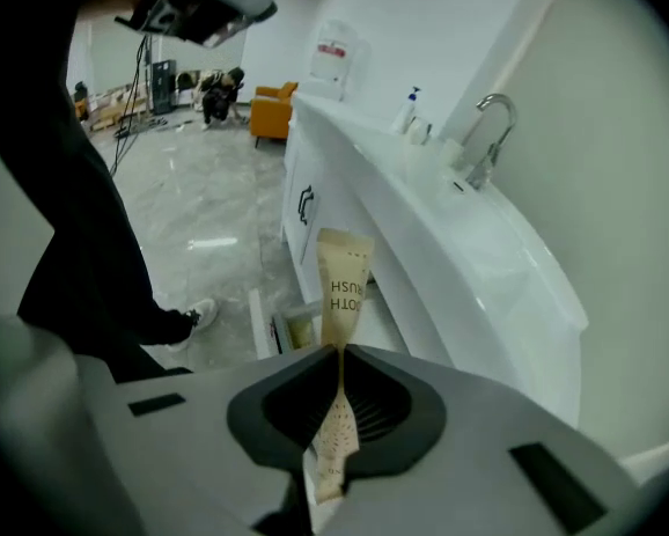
Check if the beige toothbrush packet at x=344, y=273 is closer to camera than pixel x=193, y=214.
Yes
Next, the distance between pixel x=193, y=214 and the beige toothbrush packet at x=344, y=273. Reply in plain English.
Estimated: 1.33 m.
In this picture, how far from the camera is pixel x=257, y=227? Reply in plain English.
Estimated at 1.06 m.
closer one? pixel x=226, y=160 / pixel x=229, y=264
Reply in plain English.
Looks like pixel x=229, y=264.
i need the depth for pixel x=351, y=119
Reply in plain English.
Somewhere near 0.44 m.
